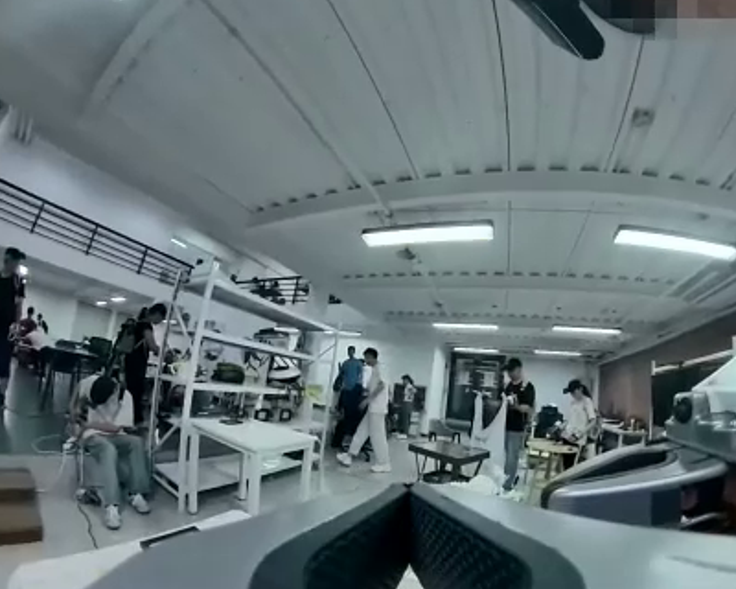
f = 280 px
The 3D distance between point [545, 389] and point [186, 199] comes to 694 cm.
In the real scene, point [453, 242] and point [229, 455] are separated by 348 cm, point to point.
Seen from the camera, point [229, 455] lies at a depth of 262 cm.
